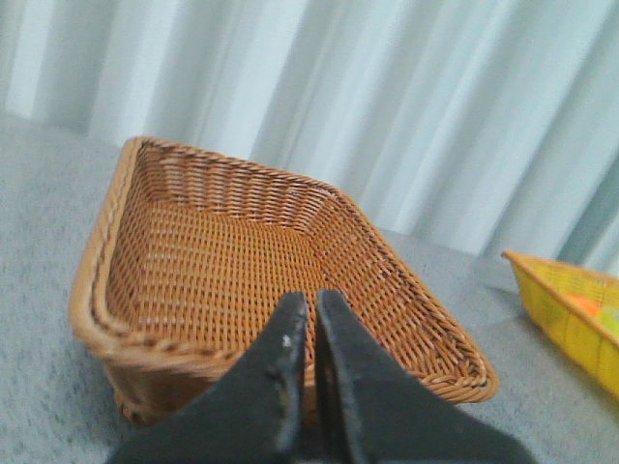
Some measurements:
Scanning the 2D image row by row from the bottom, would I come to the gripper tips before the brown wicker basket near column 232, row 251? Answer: Yes.
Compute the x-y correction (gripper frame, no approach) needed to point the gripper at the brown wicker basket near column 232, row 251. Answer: Left by 0.065 m, down by 0.111 m.
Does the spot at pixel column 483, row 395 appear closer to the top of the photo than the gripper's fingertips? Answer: No.
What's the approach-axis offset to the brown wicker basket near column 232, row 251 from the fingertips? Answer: About 0.291 m.
